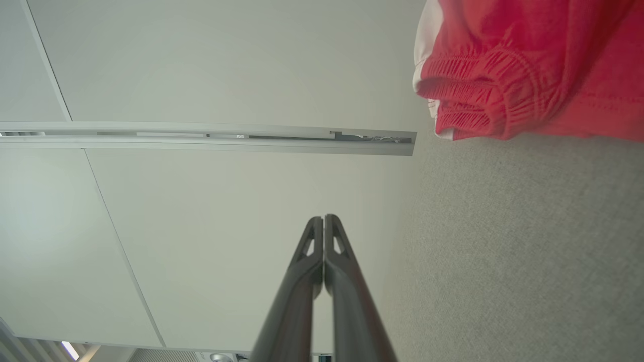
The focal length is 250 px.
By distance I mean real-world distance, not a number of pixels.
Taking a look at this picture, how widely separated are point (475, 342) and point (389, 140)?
57.9 centimetres

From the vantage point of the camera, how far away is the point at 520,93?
0.425 feet

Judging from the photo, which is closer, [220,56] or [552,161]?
[552,161]

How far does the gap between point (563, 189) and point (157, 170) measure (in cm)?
93.5

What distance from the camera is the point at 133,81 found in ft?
2.213

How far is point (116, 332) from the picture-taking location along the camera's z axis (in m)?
1.142

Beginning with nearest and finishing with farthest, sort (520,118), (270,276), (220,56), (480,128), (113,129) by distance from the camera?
(520,118)
(480,128)
(220,56)
(113,129)
(270,276)

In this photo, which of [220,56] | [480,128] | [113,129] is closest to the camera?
[480,128]

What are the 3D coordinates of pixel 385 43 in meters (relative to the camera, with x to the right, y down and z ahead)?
(0.162, -0.383, 0.609)

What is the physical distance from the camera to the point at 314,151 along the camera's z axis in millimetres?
739

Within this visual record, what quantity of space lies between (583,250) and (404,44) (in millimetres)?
630

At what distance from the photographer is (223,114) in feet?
2.314

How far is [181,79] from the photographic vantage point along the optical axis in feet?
2.193

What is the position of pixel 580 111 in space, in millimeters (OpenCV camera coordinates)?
(133, -44, 120)

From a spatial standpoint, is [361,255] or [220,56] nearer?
[220,56]

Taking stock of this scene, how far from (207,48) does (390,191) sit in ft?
2.106

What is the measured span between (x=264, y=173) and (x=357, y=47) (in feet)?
1.419

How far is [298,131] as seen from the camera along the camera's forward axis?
71.6cm

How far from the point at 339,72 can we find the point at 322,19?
0.124 m

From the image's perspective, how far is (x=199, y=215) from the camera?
2.793ft

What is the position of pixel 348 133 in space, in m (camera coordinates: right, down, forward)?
(0.080, -0.186, 0.712)

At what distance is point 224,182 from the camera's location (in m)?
0.796

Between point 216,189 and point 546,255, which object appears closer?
point 546,255
